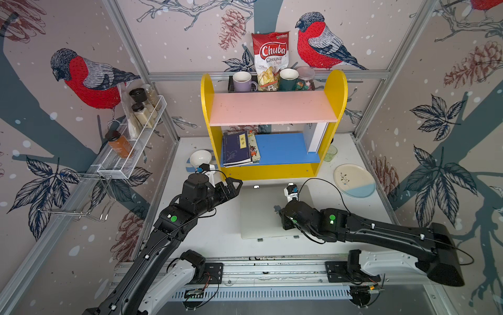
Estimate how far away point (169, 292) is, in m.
0.540
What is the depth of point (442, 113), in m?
0.700
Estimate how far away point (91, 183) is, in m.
0.604
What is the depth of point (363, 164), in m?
1.097
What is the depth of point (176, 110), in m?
1.103
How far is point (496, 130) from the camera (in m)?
0.546
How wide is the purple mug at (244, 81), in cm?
10.1
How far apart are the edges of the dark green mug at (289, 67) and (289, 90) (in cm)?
10.7
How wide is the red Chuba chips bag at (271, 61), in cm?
17.3
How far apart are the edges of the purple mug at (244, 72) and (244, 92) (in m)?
0.092
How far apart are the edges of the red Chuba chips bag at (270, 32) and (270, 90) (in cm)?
23.3
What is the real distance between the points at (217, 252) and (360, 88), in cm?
108.8
